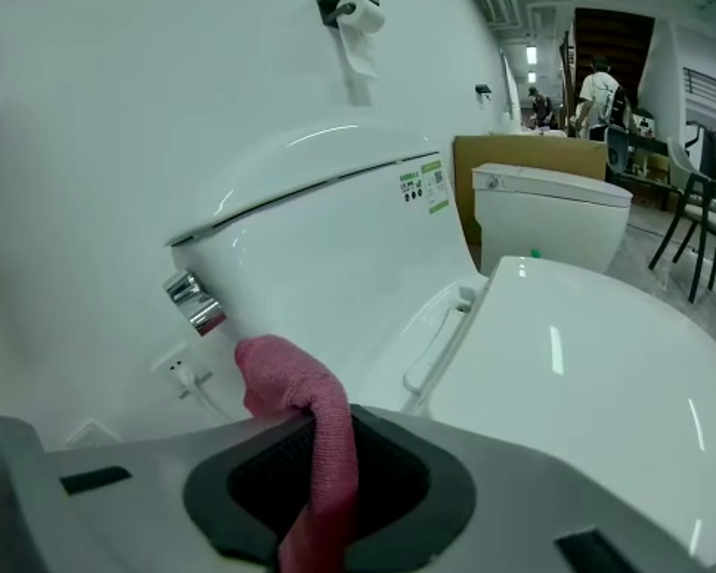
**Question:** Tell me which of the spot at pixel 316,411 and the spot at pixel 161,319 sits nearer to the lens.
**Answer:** The spot at pixel 316,411.

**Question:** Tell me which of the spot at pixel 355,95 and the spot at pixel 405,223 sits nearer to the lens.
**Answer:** The spot at pixel 405,223.

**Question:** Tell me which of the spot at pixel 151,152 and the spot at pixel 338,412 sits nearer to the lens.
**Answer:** The spot at pixel 338,412.

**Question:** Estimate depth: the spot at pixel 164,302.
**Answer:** 30.7 cm.

